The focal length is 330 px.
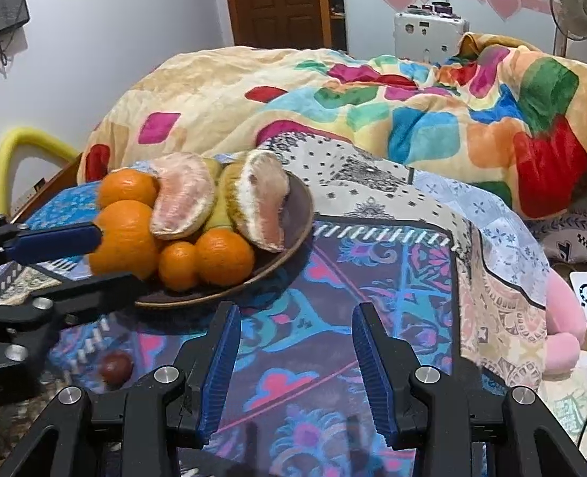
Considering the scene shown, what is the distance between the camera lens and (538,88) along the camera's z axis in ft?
1.405

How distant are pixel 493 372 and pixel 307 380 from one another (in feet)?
0.780

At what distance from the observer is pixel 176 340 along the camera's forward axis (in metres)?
0.194

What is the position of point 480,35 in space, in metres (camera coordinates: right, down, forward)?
(0.561, -0.603, 0.736)

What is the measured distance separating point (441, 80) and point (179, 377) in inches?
39.22

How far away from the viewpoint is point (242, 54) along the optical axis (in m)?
0.880

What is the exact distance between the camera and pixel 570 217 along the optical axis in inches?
15.27

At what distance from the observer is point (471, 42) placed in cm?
76.6

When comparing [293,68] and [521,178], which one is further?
[293,68]

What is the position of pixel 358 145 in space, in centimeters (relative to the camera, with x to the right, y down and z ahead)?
(9.7, -13.8, 47.4)

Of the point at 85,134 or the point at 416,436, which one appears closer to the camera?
the point at 416,436

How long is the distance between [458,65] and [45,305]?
110.9cm

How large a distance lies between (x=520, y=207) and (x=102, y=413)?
517 millimetres

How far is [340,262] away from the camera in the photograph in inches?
9.21

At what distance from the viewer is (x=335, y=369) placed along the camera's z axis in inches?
6.73

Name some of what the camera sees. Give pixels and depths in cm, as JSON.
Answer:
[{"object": "pink plush", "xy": [563, 322], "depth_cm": 31.0}]

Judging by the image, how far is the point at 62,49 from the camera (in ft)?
3.453

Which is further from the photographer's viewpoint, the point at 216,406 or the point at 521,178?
the point at 521,178
